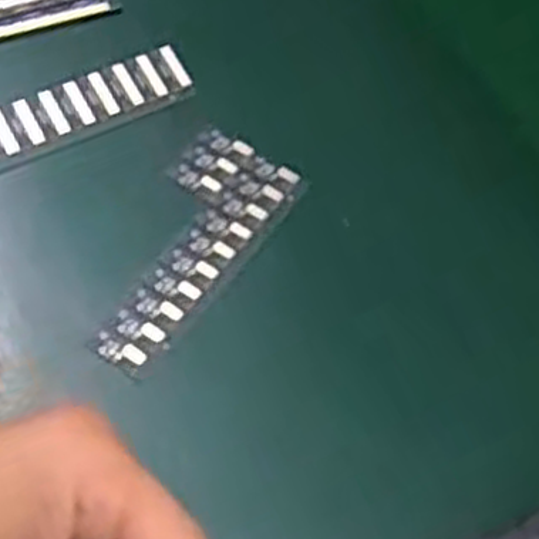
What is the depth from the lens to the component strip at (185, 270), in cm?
38.4
